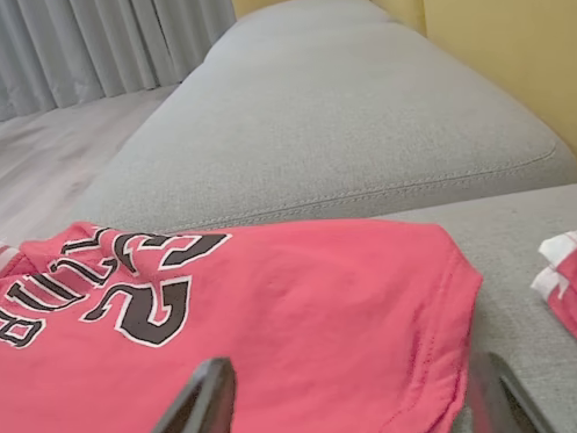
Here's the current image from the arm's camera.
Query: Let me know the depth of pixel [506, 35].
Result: Approximately 81 centimeters.
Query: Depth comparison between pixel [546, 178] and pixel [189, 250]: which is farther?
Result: Pixel [546, 178].
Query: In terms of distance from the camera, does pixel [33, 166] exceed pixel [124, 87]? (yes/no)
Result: No.
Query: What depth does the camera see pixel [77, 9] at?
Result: Approximately 352 centimeters.
